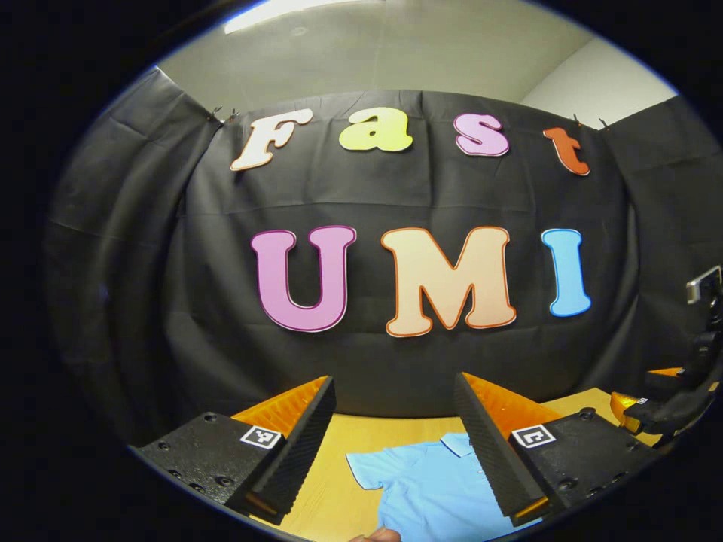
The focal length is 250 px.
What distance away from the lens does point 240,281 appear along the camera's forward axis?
657mm

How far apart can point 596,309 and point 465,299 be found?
1.449ft

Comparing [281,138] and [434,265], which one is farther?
[281,138]

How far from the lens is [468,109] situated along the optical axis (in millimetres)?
641

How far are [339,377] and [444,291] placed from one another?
0.385 metres

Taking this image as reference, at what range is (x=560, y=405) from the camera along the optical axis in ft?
1.329

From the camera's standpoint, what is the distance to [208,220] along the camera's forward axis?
27.28 inches

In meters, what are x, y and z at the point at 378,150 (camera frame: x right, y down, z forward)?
(0.038, -0.416, 0.651)

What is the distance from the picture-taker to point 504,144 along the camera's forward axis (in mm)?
594

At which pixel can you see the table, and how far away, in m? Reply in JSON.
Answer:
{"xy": [352, 433], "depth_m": 0.496}

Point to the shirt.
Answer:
(428,485)

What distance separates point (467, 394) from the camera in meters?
0.108

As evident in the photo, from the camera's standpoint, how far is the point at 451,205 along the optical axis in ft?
1.921

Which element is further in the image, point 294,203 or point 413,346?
point 294,203

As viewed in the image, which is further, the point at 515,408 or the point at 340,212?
the point at 340,212

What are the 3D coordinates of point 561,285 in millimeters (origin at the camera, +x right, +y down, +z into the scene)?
(528, 43, 478)

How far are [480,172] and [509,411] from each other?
714 mm

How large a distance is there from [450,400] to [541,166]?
864 millimetres

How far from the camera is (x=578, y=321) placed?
45.9cm
